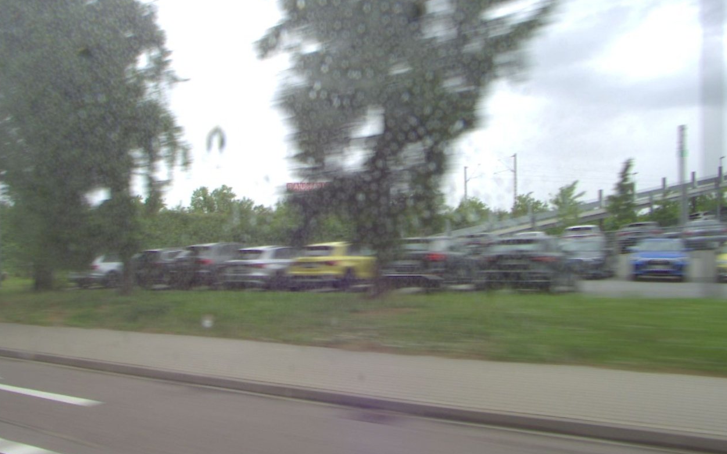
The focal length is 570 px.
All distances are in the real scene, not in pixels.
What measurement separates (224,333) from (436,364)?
15.0 ft

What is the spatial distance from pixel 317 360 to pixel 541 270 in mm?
6675

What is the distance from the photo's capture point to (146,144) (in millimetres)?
15772

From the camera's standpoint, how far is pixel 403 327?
31.0 ft

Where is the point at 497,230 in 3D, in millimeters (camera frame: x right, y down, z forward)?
(13640, 471, 60148)

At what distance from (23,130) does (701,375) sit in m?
14.8

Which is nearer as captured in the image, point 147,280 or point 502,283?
point 502,283

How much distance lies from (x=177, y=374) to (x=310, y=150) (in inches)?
169

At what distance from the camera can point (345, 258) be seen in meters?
16.0

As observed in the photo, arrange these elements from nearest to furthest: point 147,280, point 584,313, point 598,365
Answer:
1. point 598,365
2. point 584,313
3. point 147,280

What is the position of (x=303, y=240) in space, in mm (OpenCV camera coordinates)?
(-1177, 243, 10980)

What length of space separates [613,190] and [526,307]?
32792 millimetres

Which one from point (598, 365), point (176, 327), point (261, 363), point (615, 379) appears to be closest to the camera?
point (615, 379)

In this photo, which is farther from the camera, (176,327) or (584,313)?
(176,327)

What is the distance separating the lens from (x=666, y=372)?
23.5 feet

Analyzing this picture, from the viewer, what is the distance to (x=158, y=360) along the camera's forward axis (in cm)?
863

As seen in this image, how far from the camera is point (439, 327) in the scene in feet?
29.9

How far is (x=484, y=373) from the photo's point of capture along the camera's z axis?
733 centimetres

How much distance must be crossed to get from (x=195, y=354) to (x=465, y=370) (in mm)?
4285

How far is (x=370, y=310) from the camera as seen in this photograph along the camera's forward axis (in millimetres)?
10701

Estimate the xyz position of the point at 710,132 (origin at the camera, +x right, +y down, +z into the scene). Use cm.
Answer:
(651, -170, 1153)

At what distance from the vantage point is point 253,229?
5675cm

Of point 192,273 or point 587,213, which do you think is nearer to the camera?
point 192,273
